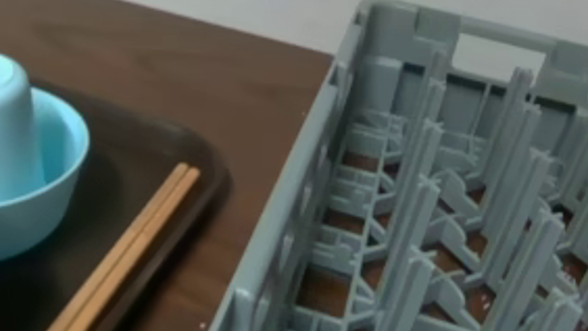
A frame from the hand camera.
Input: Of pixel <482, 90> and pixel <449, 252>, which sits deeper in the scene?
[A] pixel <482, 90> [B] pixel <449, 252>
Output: A
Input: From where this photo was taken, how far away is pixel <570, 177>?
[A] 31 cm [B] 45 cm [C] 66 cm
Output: B
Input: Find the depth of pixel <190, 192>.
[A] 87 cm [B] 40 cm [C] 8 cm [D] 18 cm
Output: B
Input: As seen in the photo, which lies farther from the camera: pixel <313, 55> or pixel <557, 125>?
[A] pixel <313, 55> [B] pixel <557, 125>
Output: A
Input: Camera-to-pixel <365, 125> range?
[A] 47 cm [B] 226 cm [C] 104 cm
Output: A
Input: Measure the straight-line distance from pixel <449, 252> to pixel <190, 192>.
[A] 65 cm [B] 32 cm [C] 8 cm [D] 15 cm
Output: D
